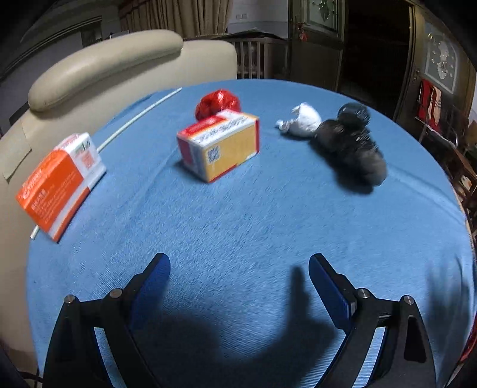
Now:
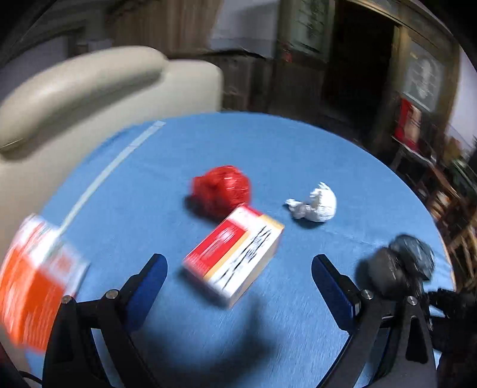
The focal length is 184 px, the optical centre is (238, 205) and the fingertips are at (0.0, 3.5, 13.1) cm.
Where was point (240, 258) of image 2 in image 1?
[217, 129]
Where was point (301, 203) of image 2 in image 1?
[287, 120]
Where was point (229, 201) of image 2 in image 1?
[219, 108]
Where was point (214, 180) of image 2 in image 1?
[210, 97]
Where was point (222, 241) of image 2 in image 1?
[206, 124]
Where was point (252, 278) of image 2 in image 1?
[232, 156]
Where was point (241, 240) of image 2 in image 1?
[221, 122]
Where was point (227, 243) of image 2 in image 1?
[209, 125]
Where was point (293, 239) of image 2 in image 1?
[278, 145]
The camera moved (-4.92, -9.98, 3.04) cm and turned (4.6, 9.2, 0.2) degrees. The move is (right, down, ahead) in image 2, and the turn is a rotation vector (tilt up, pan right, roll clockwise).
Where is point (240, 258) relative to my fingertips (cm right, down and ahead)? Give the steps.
Match in image 1: (217, 129)
Lens distortion: small
Without the rotation = (217, 129) rotated by (-4.6, -9.2, -0.2) degrees = (187, 144)
Disparity in y = 144 - 258 = -114 px
Pixels from centre = 144 - 205 = -61 px
Depth = (focal length × move down - pixels from centre × move ahead) / disparity = (184 × (-9.98) - (-61) × 3.04) / (-114) = (-1836.32 - (-185.44)) / (-114) = -1650.88 / (-114) = 14.5 cm
Right of the camera = (x - centre x) × depth / focal length = (240 - 238) × 14.5 / 184 = 0.2 cm
Down from the camera = (y - centre y) × depth / focal length = (258 - 205) × 14.5 / 184 = 4.2 cm
Offset = (right, down, depth) - fingertips = (0.2, 4.2, 14.5) - (0.0, 3.5, 13.1) = (0.2, 0.7, 1.4) cm
Would the fingertips close on that exact spot? maybe
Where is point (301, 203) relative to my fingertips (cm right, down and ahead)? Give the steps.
Match in image 1: (287, 120)
Lens distortion: too large to triangulate
Depth ≈ 22.1 cm
Right of the camera ≈ 8.0 cm
Down from the camera ≈ -0.1 cm
Offset = (right, down, depth) - fingertips = (8.0, -0.1, 22.1) - (0.0, 3.5, 13.1) = (8.0, -3.6, 9.0) cm
Would the fingertips close on that exact spot? no
